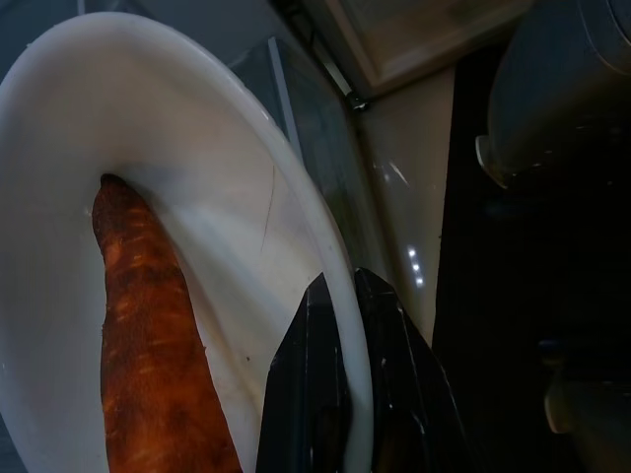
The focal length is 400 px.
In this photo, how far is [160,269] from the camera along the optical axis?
117 millimetres

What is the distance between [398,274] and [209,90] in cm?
75.9

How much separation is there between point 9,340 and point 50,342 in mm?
12

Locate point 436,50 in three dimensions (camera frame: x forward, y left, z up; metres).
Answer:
(0.837, -0.241, 0.389)

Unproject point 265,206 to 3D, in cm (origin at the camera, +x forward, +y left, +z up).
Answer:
(11.3, 1.6, 0.8)

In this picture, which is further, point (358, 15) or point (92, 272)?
point (358, 15)

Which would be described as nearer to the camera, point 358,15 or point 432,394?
point 432,394

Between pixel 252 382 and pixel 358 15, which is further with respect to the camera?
pixel 358 15

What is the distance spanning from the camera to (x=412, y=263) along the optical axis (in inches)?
31.42

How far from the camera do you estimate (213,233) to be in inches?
5.23

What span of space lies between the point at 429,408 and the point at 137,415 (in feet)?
0.232

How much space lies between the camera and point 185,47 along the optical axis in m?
0.071

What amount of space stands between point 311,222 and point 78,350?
0.450ft

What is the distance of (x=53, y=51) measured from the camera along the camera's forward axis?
0.093 metres

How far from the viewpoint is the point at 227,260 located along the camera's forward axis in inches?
5.13

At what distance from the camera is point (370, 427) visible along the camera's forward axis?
64 millimetres

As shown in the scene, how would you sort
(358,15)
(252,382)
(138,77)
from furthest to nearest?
(358,15) > (252,382) > (138,77)

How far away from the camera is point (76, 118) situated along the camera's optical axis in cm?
11.8

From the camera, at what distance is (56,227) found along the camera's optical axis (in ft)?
0.477

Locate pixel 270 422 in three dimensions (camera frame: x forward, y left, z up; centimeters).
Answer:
(6.3, 0.8, -3.0)

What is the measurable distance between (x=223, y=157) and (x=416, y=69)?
85.5cm

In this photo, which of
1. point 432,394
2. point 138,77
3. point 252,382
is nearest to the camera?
point 432,394

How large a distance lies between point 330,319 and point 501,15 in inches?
36.40
